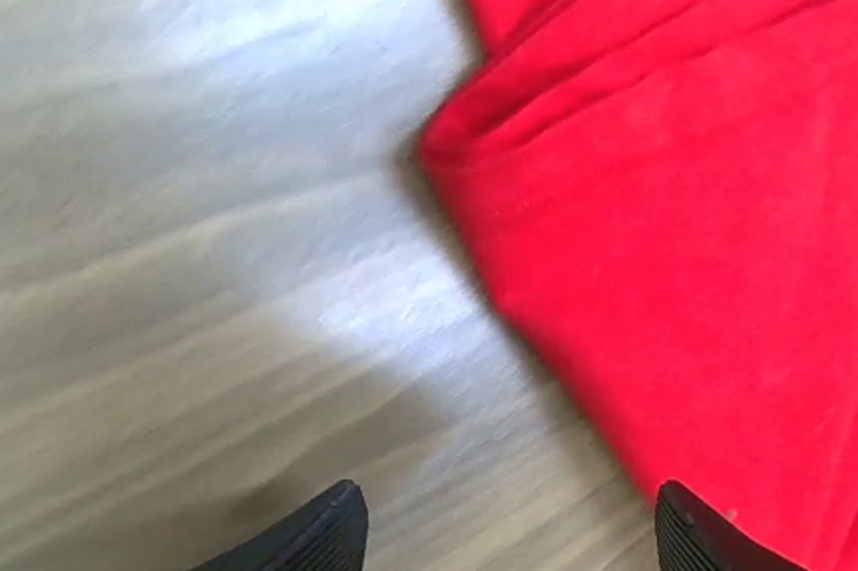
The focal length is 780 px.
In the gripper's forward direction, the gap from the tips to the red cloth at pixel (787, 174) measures 9.6 cm.
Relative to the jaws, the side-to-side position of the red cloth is 7.2 cm to the right.
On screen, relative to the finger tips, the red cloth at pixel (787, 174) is higher.
